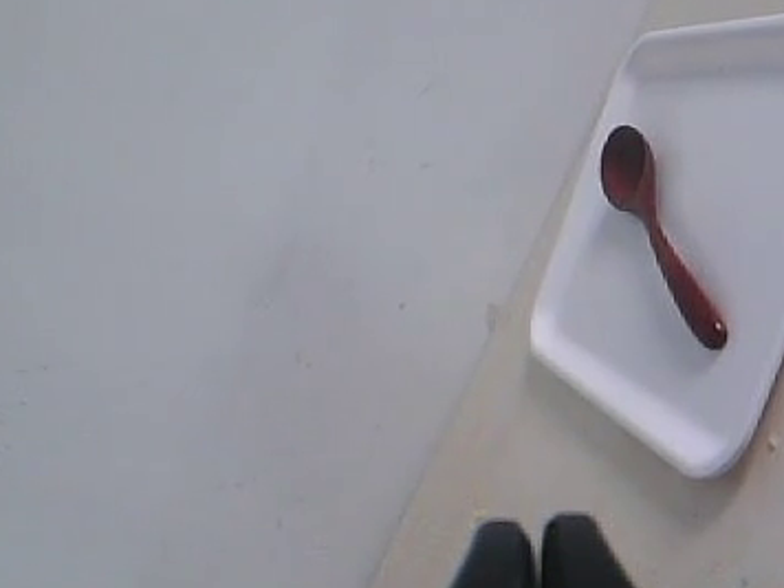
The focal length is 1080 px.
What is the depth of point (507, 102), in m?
0.67
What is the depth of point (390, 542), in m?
0.80
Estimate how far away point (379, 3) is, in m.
0.62
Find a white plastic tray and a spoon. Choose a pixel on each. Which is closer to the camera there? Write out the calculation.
White plastic tray: at (754, 111), depth ≈ 50.3 cm
Spoon: at (628, 159), depth ≈ 59.1 cm
Comparison: 50.3 < 59.1
Closer to the camera: white plastic tray
